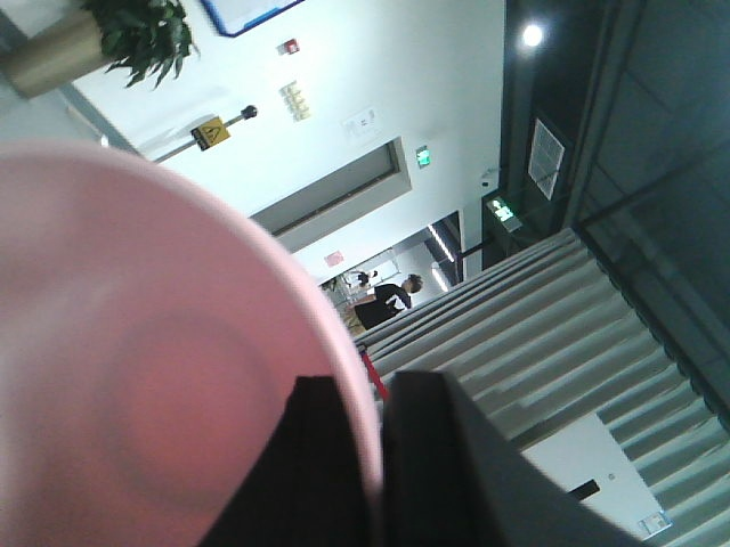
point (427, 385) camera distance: 11 cm
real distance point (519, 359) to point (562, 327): 33 cm
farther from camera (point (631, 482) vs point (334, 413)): point (631, 482)
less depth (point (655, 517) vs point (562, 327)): point (655, 517)
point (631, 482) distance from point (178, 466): 284 cm
